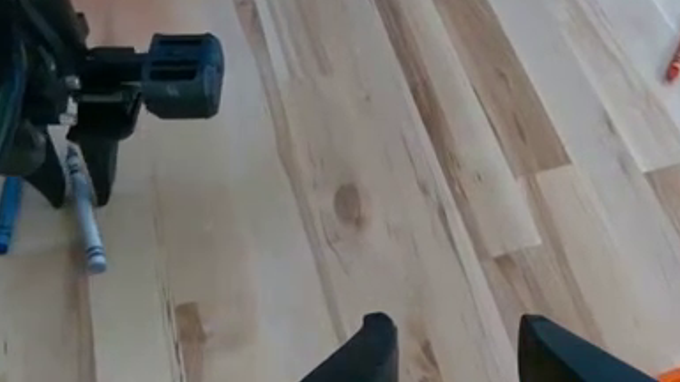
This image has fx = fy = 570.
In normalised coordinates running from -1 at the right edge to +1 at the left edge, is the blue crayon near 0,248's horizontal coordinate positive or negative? Positive.
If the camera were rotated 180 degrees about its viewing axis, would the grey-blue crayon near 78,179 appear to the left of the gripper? No.
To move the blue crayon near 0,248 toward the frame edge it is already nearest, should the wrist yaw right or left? Right.
